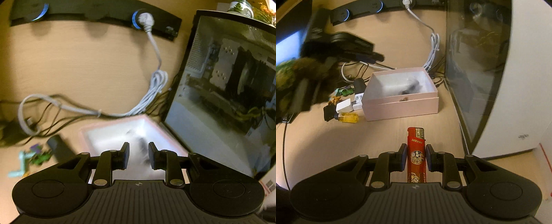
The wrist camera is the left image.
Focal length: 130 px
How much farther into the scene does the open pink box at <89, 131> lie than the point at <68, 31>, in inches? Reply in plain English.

by 3.7in

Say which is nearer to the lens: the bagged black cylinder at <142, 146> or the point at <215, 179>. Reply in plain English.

The point at <215, 179> is closer.

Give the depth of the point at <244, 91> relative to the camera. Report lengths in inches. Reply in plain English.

Around 8.3in.

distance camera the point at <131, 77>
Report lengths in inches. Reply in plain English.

Estimated at 15.0in.

